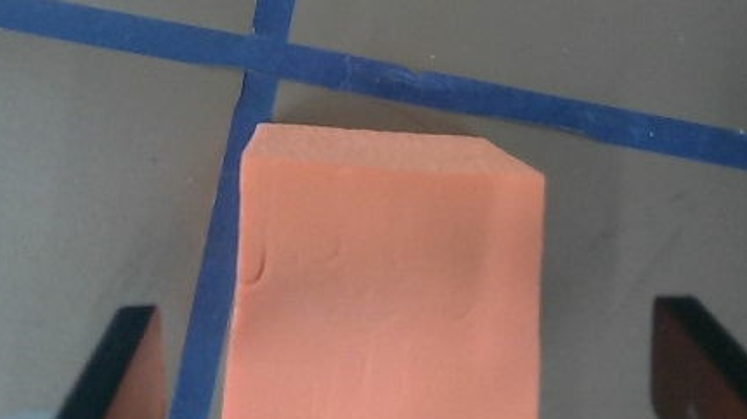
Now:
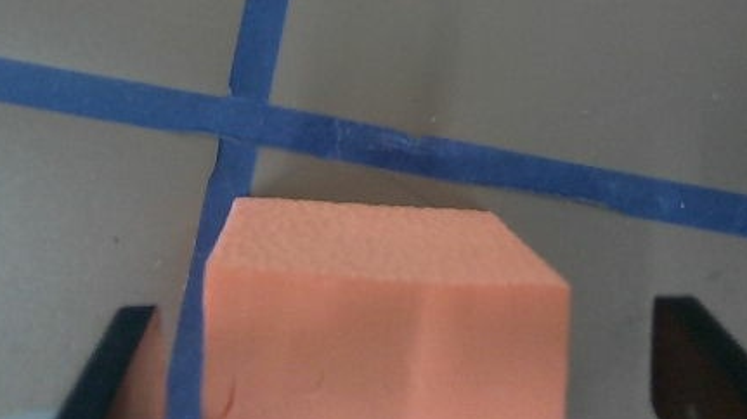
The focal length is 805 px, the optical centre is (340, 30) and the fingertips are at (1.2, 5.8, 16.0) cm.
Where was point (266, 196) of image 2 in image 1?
[285, 122]
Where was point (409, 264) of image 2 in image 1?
[410, 162]
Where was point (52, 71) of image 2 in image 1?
[97, 12]
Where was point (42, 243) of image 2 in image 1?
[89, 161]
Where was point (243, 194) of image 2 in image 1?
[265, 120]
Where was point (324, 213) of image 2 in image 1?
[337, 134]
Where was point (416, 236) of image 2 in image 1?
[416, 148]
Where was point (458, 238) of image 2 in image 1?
[452, 150]
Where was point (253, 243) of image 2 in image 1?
[279, 145]
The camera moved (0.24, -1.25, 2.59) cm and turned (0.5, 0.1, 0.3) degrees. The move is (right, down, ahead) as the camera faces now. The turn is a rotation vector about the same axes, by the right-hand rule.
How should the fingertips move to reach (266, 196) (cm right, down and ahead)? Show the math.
In image 1: (285, 122)
Lens distortion: small
With the camera's turn undone = (285, 122) rotated by (-0.5, -0.1, -0.3) degrees = (284, 129)
Shift in y = 129 - 196 = -67 px
Pixels from centre = 129 - 30 = 99 px
Depth = (focal length · move down - pixels from centre · move ahead) / shift = (805 · (-1.25) - 99 · 2.59) / (-67) = (-1006.25 - 256.41) / (-67) = -1262.66 / (-67) = 18.8 cm
Right of the camera = (x - centre x) · depth / focal length = (266 - 340) · 18.8 / 805 = -1.7 cm
Down from the camera = (y - centre y) · depth / focal length = (196 - 30) · 18.8 / 805 = 3.9 cm
From the fingertips = (right, down, depth) - fingertips = (-1.7, 3.9, 18.8) - (1.2, 5.8, 16.0) = (-2.9, -1.9, 2.8) cm
If I closed now, would that point be between the fingertips? no
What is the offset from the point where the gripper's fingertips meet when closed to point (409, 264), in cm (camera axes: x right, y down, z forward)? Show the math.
In image 1: (410, 162)
Lens distortion: small
With the camera's turn undone = (410, 162) rotated by (-0.5, -0.1, -0.3) degrees = (409, 169)
Shift in y = 169 - 264 = -95 px
Pixels from centre = 169 - 30 = 139 px
Depth = (focal length · move down - pixels from centre · move ahead) / shift = (805 · (-1.25) - 139 · 2.59) / (-95) = (-1006.25 - 360.01) / (-95) = -1366.26 / (-95) = 14.4 cm
Right of the camera = (x - centre x) · depth / focal length = (409 - 340) · 14.4 / 805 = 1.2 cm
Down from the camera = (y - centre y) · depth / focal length = (264 - 30) · 14.4 / 805 = 4.2 cm
From the fingertips = (right, down, depth) - fingertips = (1.2, 4.2, 14.4) - (1.2, 5.8, 16.0) = (0.0, -1.6, -1.6) cm
If I closed now, would that point be between the fingertips? maybe
